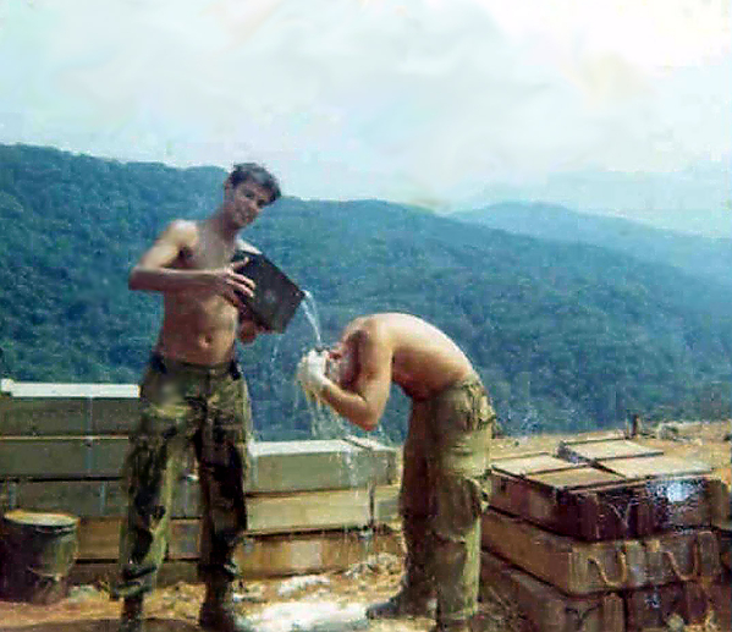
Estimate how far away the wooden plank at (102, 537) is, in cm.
512.9
